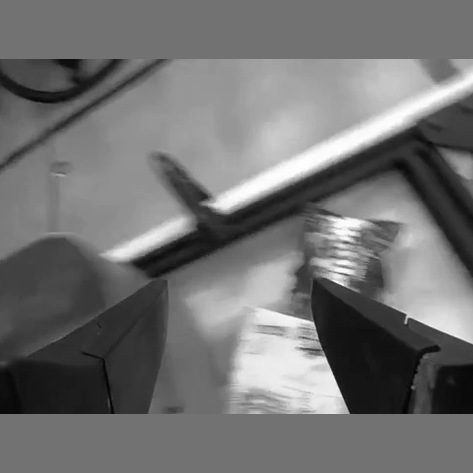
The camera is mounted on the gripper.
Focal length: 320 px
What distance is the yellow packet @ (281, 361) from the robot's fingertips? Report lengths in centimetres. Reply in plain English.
Close to 10.8 centimetres.
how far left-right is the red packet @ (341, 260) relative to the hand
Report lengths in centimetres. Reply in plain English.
7.6 centimetres right or so.
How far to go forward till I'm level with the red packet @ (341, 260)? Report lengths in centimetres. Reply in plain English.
10.2 centimetres or so.
